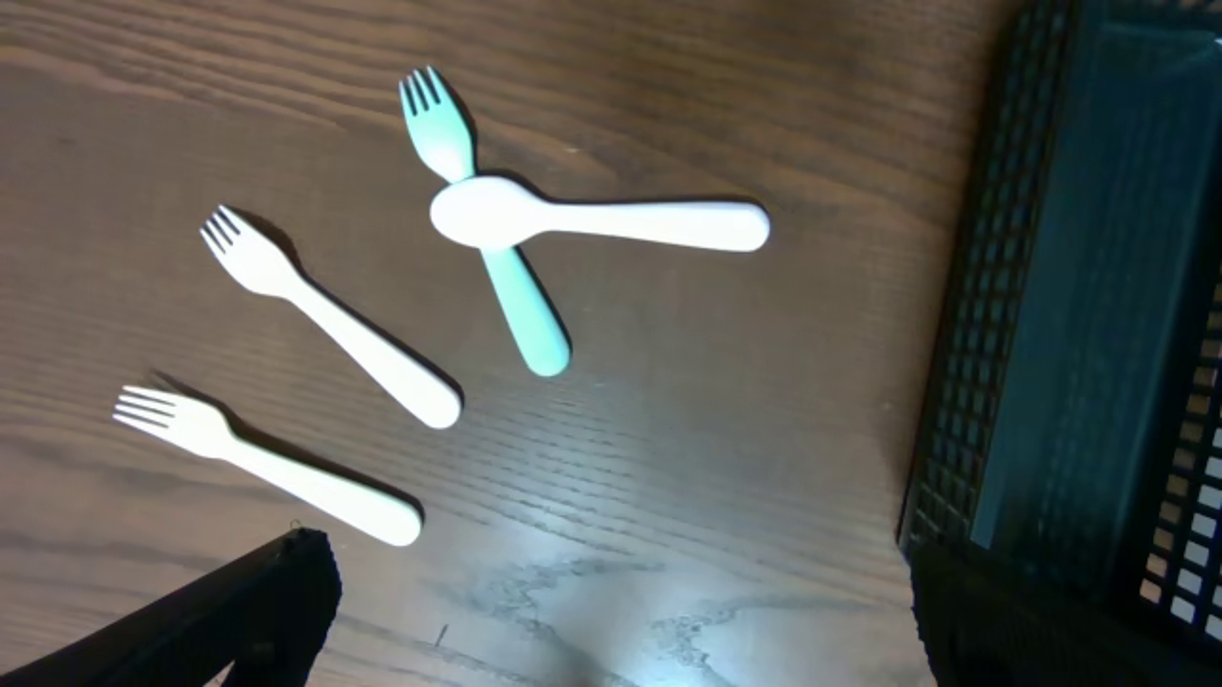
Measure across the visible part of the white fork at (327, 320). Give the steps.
Real size ≈ 15.8 cm
Edges: (207, 224), (453, 421)
Apparent size = √((453 − 207)² + (421 − 224)²) = 315 px
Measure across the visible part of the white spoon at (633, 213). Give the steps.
Real size ≈ 15.9 cm
Edges: (430, 212), (766, 214)
Apparent size = √((766 − 430)² + (214 − 212)²) = 336 px
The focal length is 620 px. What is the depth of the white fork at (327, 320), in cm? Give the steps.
Distance from the camera = focal length × real size ÷ apparent size = 620 × 15.8 ÷ 315 = 31.1 cm
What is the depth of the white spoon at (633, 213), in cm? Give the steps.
Distance from the camera = focal length × real size ÷ apparent size = 620 × 15.9 ÷ 336 = 29.3 cm
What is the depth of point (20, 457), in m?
0.323
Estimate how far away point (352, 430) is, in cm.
31.2
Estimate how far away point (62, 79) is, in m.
0.306
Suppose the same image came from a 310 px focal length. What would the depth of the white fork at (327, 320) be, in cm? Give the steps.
Distance from the camera = focal length × real size ÷ apparent size = 310 × 15.8 ÷ 315 = 15.5 cm
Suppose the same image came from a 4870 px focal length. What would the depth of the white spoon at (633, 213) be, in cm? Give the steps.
Distance from the camera = focal length × real size ÷ apparent size = 4870 × 15.9 ÷ 336 = 230.5 cm
